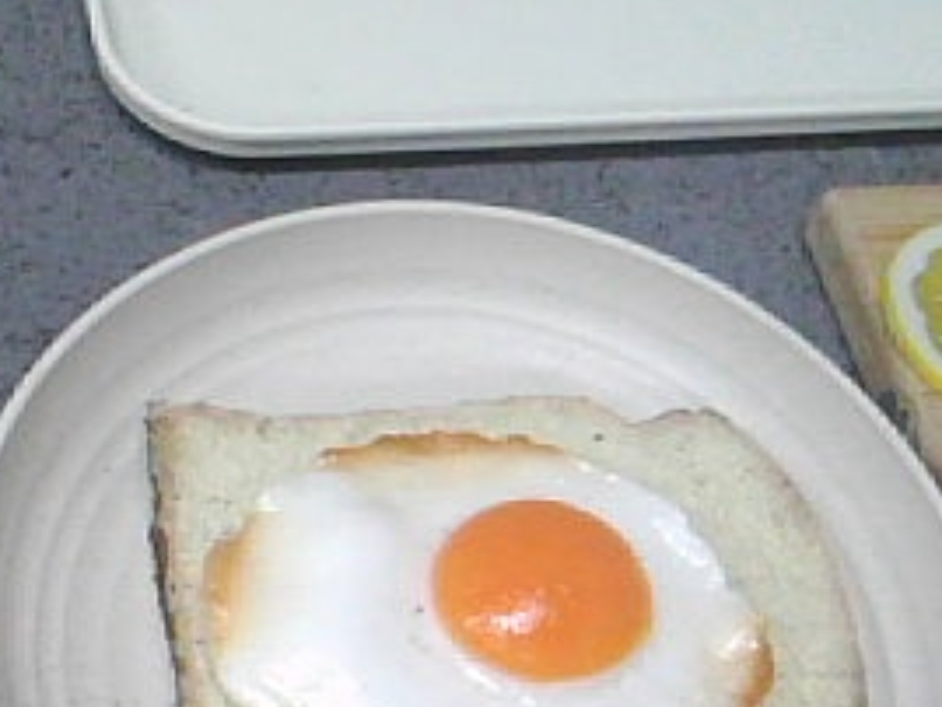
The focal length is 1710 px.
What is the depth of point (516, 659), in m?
0.313
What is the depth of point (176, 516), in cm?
32.5
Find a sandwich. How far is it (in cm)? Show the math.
Location: (502, 652)
Endpoints: (176, 677), (842, 582)
Size in pixels = sqrt((842 - 176)**2 + (677 - 582)**2) = 673 px
Real size ~ 13.5 cm
Depth = focal length * real size / size in pixels = 1710 * 13.5 / 673 = 34.3 cm
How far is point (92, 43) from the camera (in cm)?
41.8
